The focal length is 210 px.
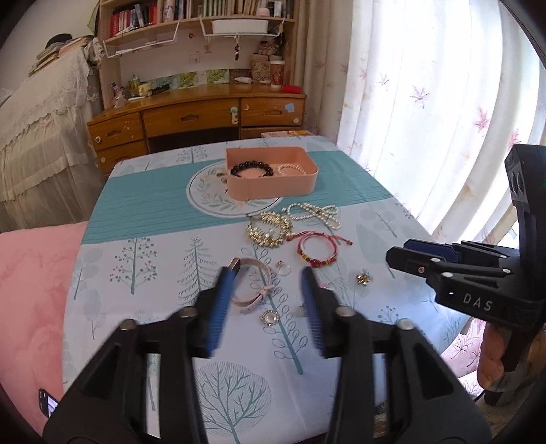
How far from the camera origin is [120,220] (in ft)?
1.061

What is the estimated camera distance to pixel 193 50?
3.395ft

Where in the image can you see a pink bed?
(31,307)

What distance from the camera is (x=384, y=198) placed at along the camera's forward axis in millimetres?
409

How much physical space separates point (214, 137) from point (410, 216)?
3.078 feet

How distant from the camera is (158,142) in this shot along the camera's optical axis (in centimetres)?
93.3

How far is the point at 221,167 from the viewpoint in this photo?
466 millimetres

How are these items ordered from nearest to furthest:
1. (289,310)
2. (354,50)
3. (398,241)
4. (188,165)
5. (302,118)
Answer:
(289,310)
(398,241)
(188,165)
(354,50)
(302,118)

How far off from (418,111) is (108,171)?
1.406 m

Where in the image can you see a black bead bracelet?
[252,168]

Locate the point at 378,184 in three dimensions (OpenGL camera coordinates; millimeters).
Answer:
(265, 71, -451)

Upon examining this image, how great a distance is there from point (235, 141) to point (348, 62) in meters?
0.616

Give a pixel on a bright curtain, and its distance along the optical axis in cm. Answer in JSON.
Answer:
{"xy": [427, 102], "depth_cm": 35.9}

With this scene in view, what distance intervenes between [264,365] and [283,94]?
1.058 m

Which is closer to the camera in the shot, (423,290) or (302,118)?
(423,290)

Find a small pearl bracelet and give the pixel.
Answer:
[292, 166]

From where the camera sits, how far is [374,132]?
58.4cm

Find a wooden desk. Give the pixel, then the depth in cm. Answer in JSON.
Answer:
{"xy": [198, 116], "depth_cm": 89.9}

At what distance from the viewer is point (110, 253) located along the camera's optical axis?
0.267 m

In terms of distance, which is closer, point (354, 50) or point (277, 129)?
point (354, 50)

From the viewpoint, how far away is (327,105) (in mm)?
888

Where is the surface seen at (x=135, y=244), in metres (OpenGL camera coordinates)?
(-0.213, -0.049, -0.288)

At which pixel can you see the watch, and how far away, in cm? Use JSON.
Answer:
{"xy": [254, 283], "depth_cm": 25.7}
